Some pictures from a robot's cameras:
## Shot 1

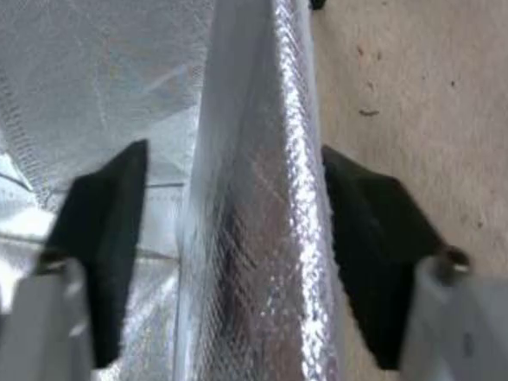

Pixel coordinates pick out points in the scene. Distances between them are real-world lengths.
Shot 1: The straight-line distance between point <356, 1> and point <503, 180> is 19.1 centimetres.
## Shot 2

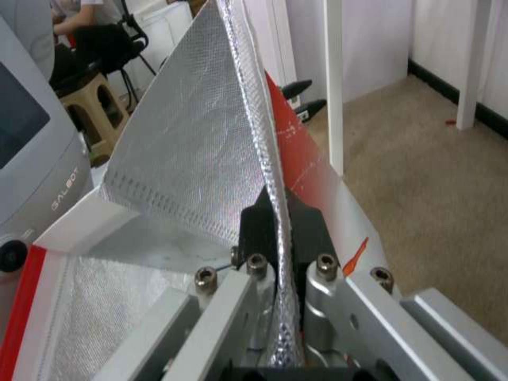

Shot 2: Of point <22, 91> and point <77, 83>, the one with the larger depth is point <77, 83>.
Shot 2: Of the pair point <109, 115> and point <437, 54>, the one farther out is point <109, 115>.
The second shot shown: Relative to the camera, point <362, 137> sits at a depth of 120.1 centimetres.
